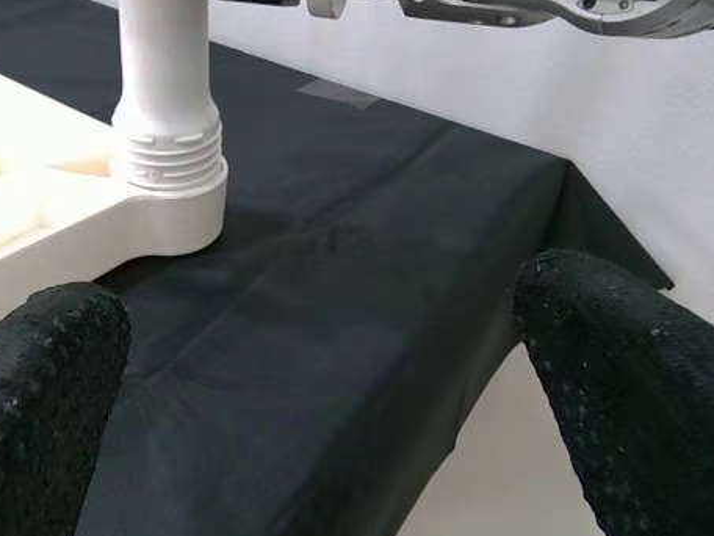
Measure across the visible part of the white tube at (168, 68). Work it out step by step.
Real size ≈ 3.7 cm
Edges: (122, 72), (206, 66)
Apparent size = sqrt((206 - 122)^2 + (72 - 66)^2) = 84 px
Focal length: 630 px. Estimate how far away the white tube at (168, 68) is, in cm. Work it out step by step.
Distance from the camera = focal length * real size / apparent size = 630 * 3.7 / 84 = 27.8 cm
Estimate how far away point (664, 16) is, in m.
0.170
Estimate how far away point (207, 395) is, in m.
0.237
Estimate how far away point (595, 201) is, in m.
0.435
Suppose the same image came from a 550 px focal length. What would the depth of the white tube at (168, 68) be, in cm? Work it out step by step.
Distance from the camera = focal length * real size / apparent size = 550 * 3.7 / 84 = 24.2 cm
